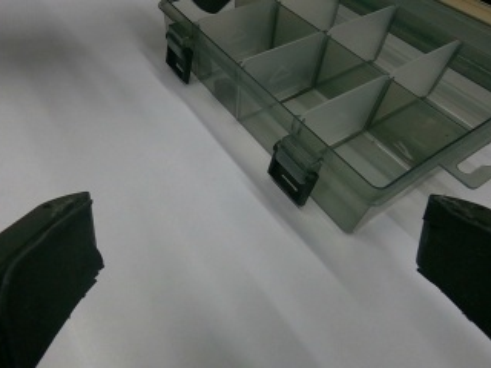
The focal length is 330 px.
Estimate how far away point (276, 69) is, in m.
0.197
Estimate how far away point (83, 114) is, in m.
0.211
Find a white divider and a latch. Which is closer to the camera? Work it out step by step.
White divider: pixel (338, 118), depth ≈ 17.9 cm
Latch: pixel (295, 164), depth ≈ 15.7 cm
Depths: 15.7 < 17.9
Closer: latch
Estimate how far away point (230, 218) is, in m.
0.170
